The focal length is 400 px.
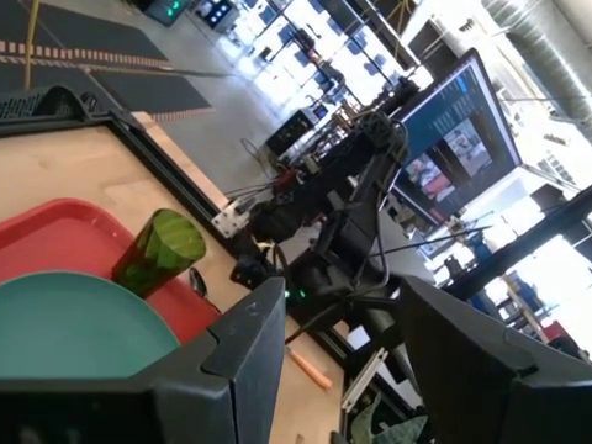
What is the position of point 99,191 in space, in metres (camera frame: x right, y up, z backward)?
(-0.315, 0.048, -0.647)

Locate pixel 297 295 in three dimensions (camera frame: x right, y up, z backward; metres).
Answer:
(0.003, -0.109, -0.593)

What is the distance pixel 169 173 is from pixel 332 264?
0.437 m

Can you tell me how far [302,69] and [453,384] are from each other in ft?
17.221

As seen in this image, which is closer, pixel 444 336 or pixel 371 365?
pixel 444 336

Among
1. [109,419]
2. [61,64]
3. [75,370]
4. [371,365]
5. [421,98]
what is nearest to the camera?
[109,419]

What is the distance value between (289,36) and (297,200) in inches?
185.39

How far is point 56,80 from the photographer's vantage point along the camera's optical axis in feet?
7.026

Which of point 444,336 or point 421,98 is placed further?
point 421,98

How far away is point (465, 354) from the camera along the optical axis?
2.70 inches

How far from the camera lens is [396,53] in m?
4.712

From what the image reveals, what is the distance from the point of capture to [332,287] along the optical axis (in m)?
0.523

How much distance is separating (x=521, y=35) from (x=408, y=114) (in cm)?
356.1

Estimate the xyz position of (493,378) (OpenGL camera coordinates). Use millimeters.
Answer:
(31, -24, -60)

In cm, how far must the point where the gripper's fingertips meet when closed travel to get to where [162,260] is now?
42.0

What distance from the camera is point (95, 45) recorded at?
8.964 feet

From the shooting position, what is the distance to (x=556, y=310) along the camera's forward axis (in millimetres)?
4555

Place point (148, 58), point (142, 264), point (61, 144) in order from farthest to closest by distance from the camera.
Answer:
point (148, 58) > point (61, 144) > point (142, 264)

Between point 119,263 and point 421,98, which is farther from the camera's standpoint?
point 421,98

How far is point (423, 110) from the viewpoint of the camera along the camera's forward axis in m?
1.073

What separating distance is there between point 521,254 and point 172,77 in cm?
330.8

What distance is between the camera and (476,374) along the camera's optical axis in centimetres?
6.5

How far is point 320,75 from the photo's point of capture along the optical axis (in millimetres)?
4915

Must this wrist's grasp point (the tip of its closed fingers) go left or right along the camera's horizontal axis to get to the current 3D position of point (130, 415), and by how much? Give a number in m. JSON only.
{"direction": "left", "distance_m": 0.028}

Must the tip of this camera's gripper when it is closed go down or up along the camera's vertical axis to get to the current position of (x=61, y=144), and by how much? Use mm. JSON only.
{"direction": "up", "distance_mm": 144}

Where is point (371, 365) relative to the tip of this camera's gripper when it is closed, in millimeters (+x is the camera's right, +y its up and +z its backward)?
(148, -285, -728)

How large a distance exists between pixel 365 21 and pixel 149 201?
474.0 cm
